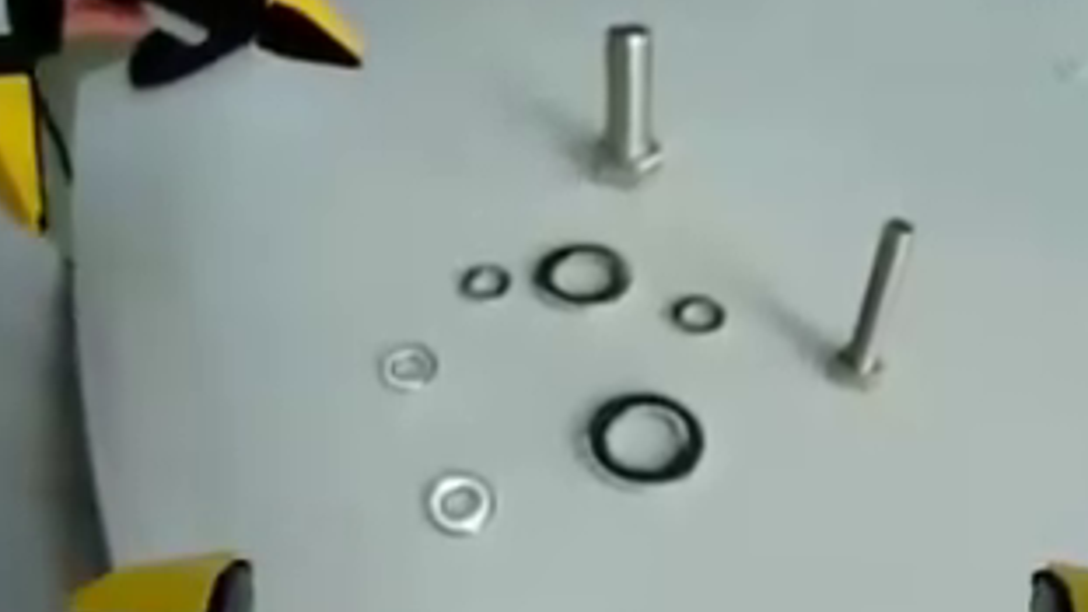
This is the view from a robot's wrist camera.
width of one of the washers in scene (cm): 3
the washers distance from viewpoint (cm): 22
